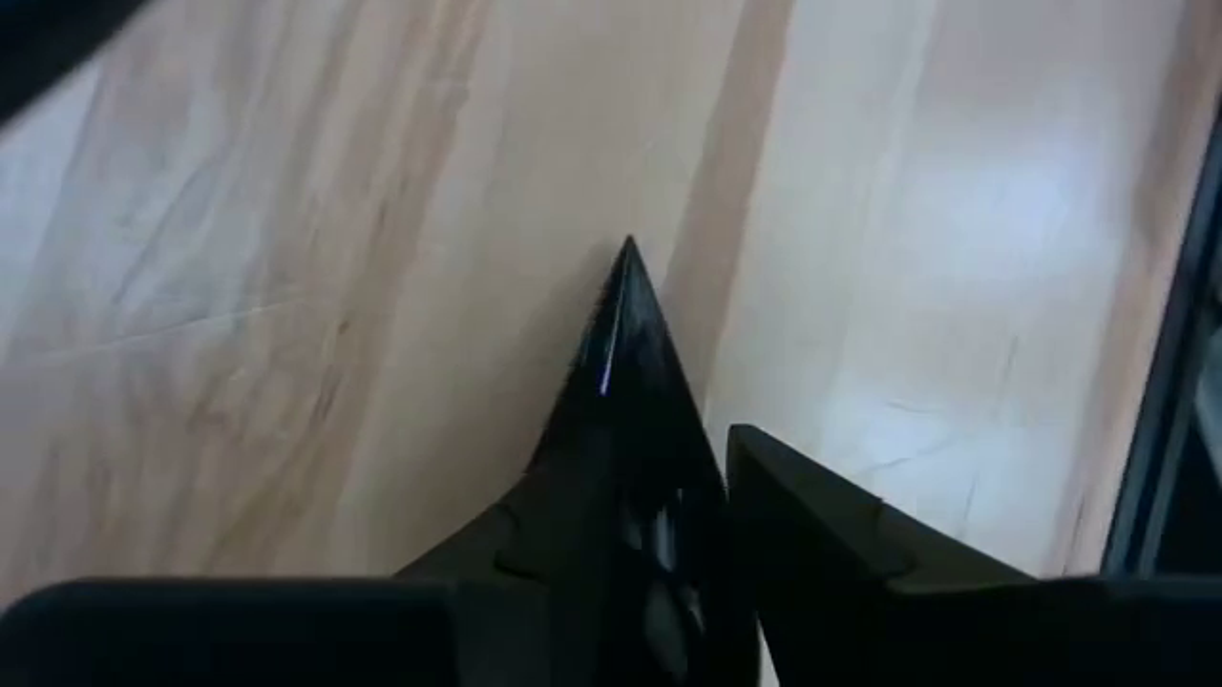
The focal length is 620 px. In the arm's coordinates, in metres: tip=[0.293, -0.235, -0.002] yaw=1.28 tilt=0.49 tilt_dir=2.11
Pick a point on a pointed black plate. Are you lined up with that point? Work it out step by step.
Pointed black plate: pixel (621, 439)
Going straight down, the gripper lands at: (672, 457)
Gap right in the picture ≈ -0.012 m
Gap up in the picture ≈ 0.004 m
Picture right, in the arm's axes = (cos(yaw), sin(yaw)) = (cos(1.28), sin(1.28)) = (0.287, 0.958)
Picture up, in the arm's axes = (-sin(yaw), cos(yaw)) = (-0.958, 0.287)
Move = gap right × picture right + gap up × picture up = -0.012 × (0.287, 0.958) + 0.004 × (-0.958, 0.287) = (-0.007, -0.010) m
Target = tip + move = (0.293, -0.235) + (-0.007, -0.010) = (0.286, -0.245) m
Distance to move = √((-0.007)² + (-0.010)²) = 0.012 m
Lined up (within 0.02 m)? 0.012 < 0.02, so yes
